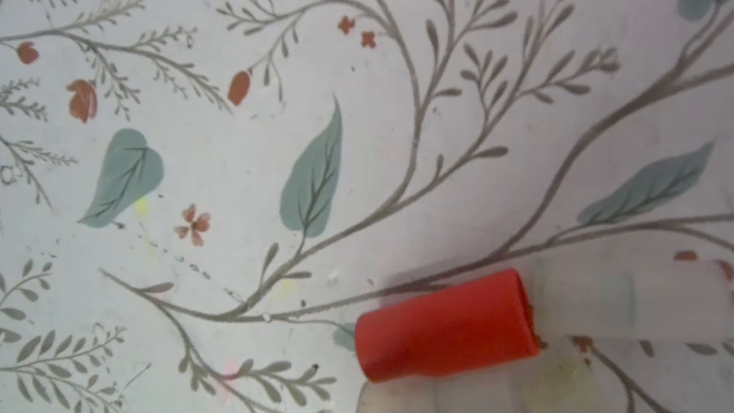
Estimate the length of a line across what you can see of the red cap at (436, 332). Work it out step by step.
Actual size ≈ 4.0 cm
Opposite edges: (356, 351), (531, 310)
Size in the image = √((531 - 356)² + (351 - 310)²) = 180 px
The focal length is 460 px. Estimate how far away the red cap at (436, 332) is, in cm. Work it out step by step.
Depth = focal length × actual size / size in the image = 460 × 4.0 / 180 = 10.2 cm
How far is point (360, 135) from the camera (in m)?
0.11
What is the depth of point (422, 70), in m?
0.11
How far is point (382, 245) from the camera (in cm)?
11.5
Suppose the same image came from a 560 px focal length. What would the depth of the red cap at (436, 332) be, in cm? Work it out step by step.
Depth = focal length × actual size / size in the image = 560 × 4.0 / 180 = 12.4 cm
